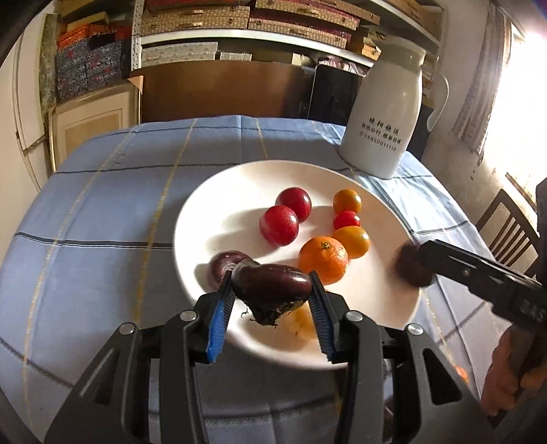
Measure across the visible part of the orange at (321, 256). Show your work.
Actual span ≈ 4.3 cm
Edges: (303, 245), (345, 272)
Apparent span = √((345 - 303)² + (272 - 245)²) = 50 px
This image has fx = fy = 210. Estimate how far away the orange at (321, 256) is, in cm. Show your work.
Distance from the camera = focal length · actual span / apparent span = 210 · 4.3 / 50 = 18.1 cm
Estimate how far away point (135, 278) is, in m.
0.169
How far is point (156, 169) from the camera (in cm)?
29.6
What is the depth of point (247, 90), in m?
0.897
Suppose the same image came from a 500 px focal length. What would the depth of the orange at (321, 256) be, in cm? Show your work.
Distance from the camera = focal length · actual span / apparent span = 500 · 4.3 / 50 = 43.0 cm
